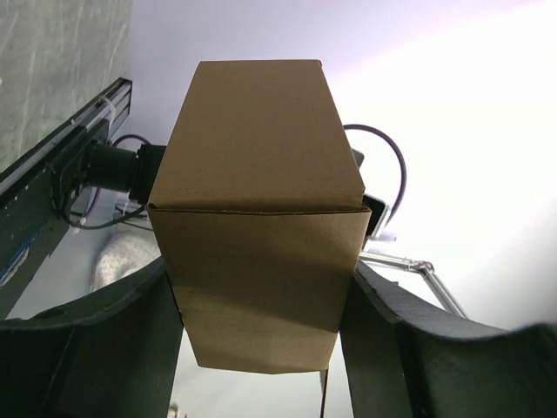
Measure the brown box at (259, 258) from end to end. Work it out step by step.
Physical size ≈ 13.6 cm
Endpoints: (256, 61), (261, 371)
Apparent size = √((261 − 256)² + (371 − 61)²) = 310 px
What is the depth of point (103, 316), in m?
0.07
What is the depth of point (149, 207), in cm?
8.8
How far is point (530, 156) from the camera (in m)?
0.90
